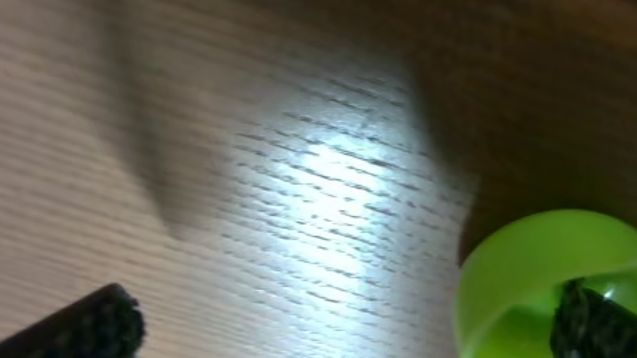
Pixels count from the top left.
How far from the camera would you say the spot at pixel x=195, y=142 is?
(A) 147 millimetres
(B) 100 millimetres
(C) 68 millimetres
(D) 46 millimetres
B
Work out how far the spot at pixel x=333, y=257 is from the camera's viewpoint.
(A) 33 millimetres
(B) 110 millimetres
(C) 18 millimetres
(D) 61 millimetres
B
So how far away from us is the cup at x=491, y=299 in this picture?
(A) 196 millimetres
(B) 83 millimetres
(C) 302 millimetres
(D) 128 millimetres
B
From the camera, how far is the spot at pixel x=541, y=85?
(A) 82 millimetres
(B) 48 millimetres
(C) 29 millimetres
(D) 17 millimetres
A
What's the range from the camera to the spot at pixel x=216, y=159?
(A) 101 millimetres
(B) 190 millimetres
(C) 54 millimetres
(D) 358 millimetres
A
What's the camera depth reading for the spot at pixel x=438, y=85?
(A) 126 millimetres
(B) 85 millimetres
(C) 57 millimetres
B
